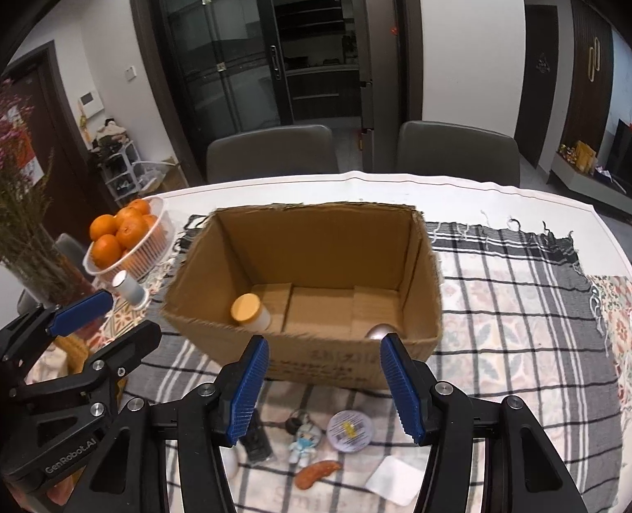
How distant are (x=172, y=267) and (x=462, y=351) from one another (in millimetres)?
521

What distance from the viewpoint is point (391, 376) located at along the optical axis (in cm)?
9.5

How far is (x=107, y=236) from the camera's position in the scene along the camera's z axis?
1.255 feet

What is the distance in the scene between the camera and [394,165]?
1.62 meters

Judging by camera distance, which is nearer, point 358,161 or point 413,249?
point 413,249

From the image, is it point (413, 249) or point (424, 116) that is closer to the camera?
point (413, 249)

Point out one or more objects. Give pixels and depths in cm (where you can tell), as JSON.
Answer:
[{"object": "silver ball", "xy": [380, 332]}, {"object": "wooden lid", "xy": [248, 311], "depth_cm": 30.0}, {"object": "open cardboard box", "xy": [349, 362], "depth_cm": 18.6}, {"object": "small figurine", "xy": [305, 442], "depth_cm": 21.2}, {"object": "round tin", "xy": [349, 430], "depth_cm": 21.9}]

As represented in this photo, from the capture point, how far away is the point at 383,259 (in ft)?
0.99

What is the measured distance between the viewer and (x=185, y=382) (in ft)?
0.96

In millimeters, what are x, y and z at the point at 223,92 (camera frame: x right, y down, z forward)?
(-567, -1016, 1250)

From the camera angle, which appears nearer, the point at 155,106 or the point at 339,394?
the point at 339,394

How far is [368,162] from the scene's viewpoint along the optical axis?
1677 millimetres

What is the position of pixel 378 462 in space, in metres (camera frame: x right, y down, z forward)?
(0.066, 0.221, 0.201)

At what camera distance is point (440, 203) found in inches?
18.84

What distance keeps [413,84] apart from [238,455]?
147.1 centimetres

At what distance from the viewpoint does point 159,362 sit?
31.6 cm

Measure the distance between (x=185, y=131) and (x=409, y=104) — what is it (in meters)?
1.42

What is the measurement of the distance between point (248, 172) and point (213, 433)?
67.6 cm
